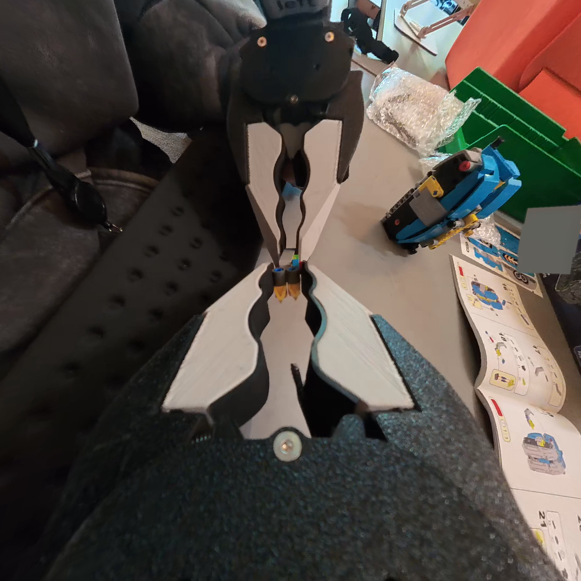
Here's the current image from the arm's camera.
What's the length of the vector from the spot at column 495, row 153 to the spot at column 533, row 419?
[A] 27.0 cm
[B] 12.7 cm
[A]
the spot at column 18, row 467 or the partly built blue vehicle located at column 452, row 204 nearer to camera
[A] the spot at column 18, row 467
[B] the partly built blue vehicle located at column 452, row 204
[A]
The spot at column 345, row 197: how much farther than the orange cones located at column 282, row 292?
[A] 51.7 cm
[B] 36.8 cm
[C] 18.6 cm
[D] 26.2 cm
[C]
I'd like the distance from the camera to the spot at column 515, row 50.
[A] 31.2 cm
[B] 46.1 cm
[B]
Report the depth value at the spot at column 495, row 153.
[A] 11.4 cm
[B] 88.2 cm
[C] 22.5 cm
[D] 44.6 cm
[C]
